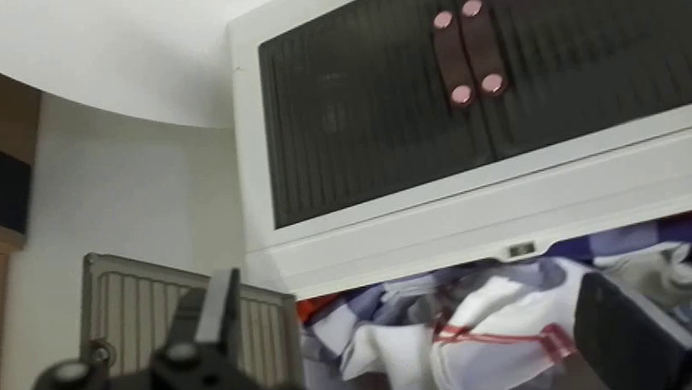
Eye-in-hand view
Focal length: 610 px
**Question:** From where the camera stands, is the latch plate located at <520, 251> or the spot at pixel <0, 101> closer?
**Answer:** the latch plate located at <520, 251>

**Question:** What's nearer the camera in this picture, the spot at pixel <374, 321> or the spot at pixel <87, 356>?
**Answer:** the spot at pixel <87, 356>

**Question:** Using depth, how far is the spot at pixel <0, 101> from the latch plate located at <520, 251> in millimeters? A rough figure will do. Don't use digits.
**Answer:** one thousand ninety-two millimetres

